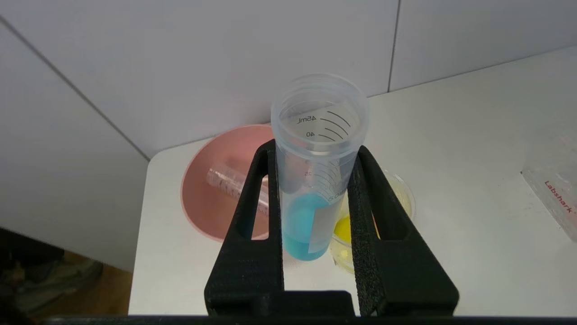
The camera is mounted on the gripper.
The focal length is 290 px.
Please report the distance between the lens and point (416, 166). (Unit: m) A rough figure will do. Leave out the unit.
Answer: 0.38
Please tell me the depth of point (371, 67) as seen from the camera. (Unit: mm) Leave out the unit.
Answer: 407
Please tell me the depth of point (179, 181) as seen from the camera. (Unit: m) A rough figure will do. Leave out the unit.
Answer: 0.44
